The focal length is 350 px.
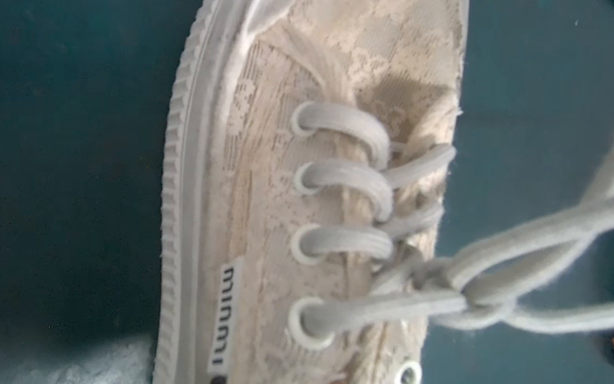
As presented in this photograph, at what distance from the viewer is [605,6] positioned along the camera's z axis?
0.849ft

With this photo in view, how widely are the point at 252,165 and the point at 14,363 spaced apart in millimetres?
102

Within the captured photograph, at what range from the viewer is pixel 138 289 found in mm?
120

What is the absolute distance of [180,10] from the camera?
126 mm

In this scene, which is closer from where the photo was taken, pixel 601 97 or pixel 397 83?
pixel 397 83

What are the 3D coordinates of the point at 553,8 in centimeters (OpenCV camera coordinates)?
(13.3, -9.6, 23.4)

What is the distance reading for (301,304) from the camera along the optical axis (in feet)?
0.256

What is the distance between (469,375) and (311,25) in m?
0.192

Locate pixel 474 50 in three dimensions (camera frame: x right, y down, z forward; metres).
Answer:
(0.082, -0.067, 0.204)

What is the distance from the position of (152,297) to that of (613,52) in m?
0.304

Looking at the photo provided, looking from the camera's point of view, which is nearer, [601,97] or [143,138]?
[143,138]

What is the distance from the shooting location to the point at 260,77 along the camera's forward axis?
99 millimetres

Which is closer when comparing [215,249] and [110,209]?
[215,249]

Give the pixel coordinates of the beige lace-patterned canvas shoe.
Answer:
(347,59)

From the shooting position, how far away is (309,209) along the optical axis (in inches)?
3.48

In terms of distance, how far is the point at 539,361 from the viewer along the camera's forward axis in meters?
0.241

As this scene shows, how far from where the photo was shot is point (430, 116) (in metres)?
0.118

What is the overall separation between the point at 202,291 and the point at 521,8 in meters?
0.223
